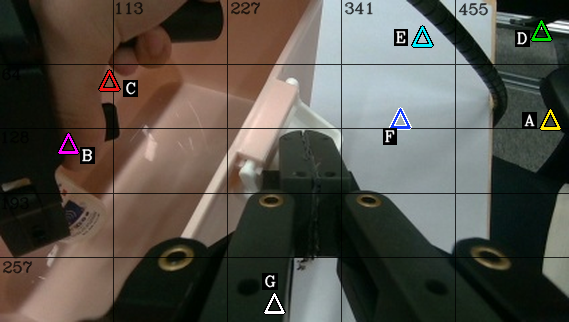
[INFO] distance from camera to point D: 121.5 centimeters
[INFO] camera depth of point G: 4.7 centimeters
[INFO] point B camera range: 11.1 centimeters
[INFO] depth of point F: 25.1 centimeters
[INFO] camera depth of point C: 22.3 centimeters
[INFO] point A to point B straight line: 136.6 centimeters
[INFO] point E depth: 30.2 centimeters
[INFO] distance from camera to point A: 101.6 centimeters
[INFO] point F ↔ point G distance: 23.5 centimeters
